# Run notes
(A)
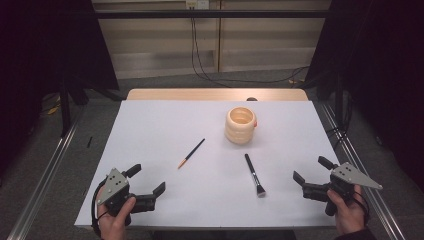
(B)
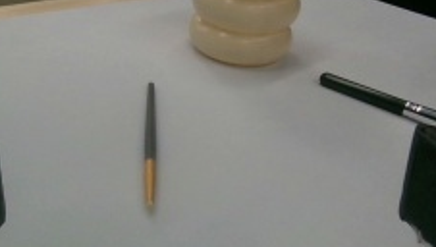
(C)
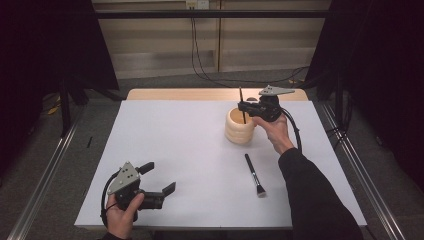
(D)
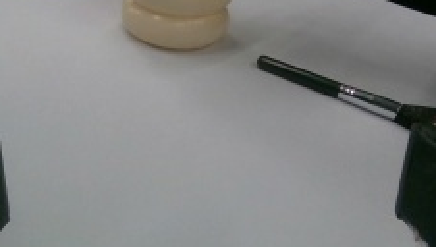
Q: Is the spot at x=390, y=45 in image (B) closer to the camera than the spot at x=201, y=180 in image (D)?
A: no
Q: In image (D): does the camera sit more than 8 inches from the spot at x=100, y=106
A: yes
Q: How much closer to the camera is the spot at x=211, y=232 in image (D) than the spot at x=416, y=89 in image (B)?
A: 7.4 inches
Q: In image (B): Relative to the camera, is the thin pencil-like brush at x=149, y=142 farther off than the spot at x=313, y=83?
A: no
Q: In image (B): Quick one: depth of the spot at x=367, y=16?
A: approx. 23.0 inches
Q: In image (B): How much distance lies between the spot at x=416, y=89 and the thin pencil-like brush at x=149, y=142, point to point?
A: approx. 10.5 inches
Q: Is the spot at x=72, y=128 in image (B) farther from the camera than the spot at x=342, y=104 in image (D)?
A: no
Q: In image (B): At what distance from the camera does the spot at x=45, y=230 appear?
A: approx. 8.2 inches
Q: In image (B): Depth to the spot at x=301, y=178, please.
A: approx. 10.9 inches
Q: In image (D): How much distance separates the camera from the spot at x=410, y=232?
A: approx. 9.9 inches
